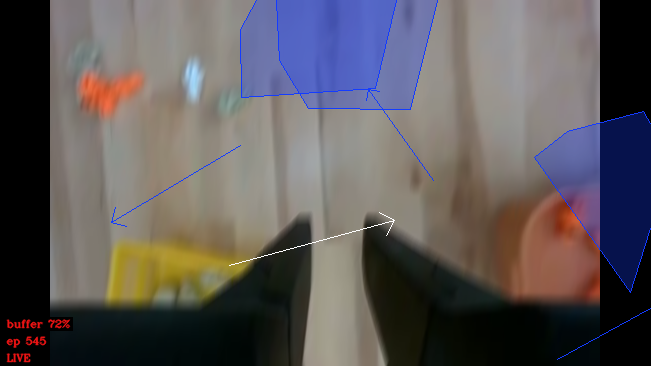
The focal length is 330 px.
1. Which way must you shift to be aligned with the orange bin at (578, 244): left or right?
right
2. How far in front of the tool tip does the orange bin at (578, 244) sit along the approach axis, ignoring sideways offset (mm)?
141 mm
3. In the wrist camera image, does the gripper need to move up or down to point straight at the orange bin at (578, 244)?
down
